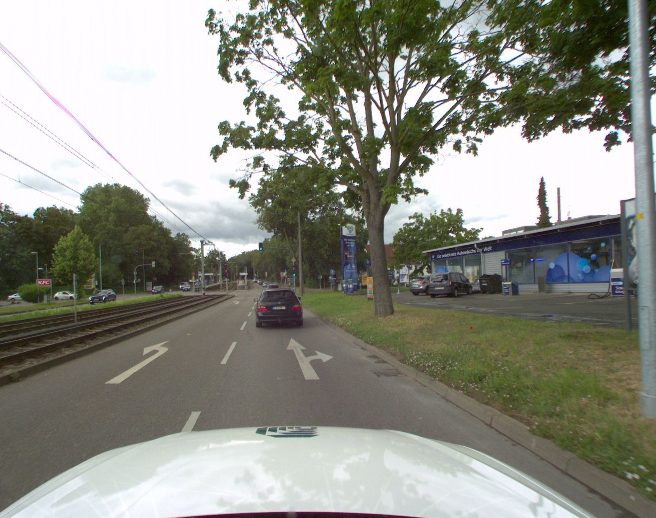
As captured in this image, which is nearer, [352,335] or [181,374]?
[181,374]

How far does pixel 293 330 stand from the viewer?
42.2 ft

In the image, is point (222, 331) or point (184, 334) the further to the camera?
point (222, 331)

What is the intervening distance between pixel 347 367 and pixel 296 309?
20.1ft

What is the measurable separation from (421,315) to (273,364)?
6462mm

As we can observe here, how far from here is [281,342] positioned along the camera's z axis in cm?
1027

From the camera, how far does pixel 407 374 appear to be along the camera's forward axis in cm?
643

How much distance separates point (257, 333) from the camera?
39.6 ft

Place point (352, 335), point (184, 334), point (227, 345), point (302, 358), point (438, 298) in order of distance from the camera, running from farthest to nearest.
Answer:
1. point (438, 298)
2. point (184, 334)
3. point (352, 335)
4. point (227, 345)
5. point (302, 358)

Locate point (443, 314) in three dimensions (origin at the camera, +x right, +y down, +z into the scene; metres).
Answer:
(3.43, 1.64, 11.59)

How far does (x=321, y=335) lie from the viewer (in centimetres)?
1146

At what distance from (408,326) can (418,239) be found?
4261 centimetres

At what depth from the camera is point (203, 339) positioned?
10475mm

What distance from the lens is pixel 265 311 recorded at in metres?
12.8

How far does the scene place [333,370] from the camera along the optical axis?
6712mm

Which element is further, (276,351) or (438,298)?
(438,298)

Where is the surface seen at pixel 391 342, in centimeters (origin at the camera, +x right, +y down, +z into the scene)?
(142, 186, 856)

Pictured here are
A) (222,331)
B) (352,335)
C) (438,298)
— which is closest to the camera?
(352,335)

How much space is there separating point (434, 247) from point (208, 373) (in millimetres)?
42205

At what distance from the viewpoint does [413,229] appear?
167 feet

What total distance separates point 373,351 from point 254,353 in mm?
2700

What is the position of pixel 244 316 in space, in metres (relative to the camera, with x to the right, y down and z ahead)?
(-4.24, 2.89, 18.79)

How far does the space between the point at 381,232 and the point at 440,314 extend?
3326 millimetres
